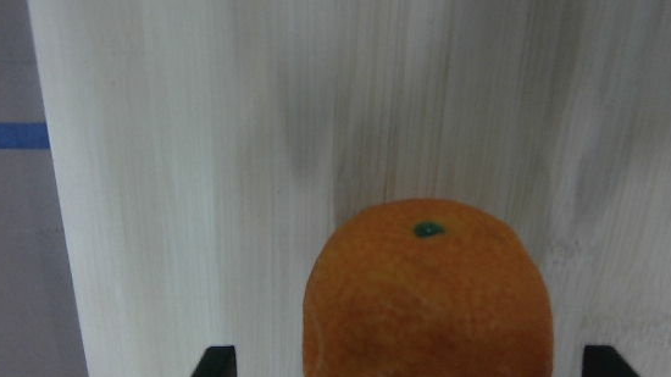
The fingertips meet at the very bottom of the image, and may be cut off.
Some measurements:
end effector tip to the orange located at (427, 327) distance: 3.3 centimetres.
